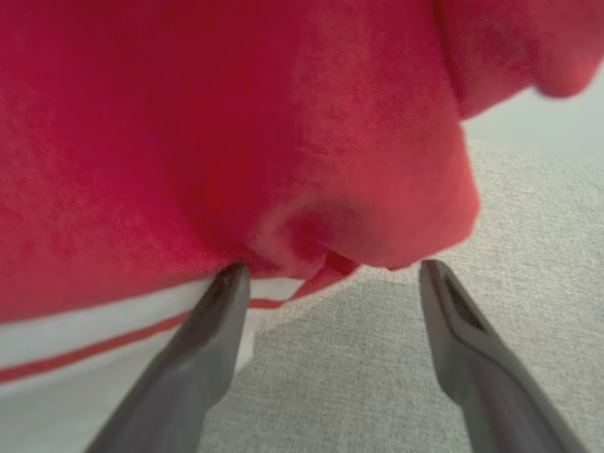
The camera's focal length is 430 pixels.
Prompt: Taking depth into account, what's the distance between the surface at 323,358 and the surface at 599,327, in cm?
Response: 12.1 centimeters

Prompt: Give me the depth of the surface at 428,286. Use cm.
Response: 9.3 centimeters

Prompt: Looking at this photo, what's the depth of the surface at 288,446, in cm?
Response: 13.8 centimeters

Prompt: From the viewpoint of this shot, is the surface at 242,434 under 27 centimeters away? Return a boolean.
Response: true

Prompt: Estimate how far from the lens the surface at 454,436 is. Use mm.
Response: 143 millimeters

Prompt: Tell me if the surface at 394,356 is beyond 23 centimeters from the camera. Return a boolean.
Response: false

